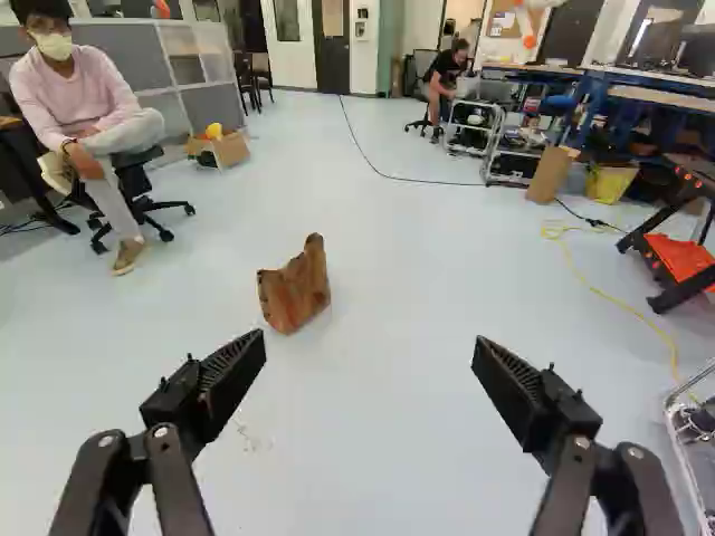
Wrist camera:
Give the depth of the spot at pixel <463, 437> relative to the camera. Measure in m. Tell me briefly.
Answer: Looks like 0.88 m.
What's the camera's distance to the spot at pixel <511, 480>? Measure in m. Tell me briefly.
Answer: I'd say 0.78 m.
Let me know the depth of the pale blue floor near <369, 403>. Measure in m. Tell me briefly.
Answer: I'd estimate 0.95 m.
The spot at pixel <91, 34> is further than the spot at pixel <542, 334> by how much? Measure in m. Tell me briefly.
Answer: by 0.52 m
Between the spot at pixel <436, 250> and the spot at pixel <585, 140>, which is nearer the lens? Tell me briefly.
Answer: The spot at pixel <436, 250> is in front.
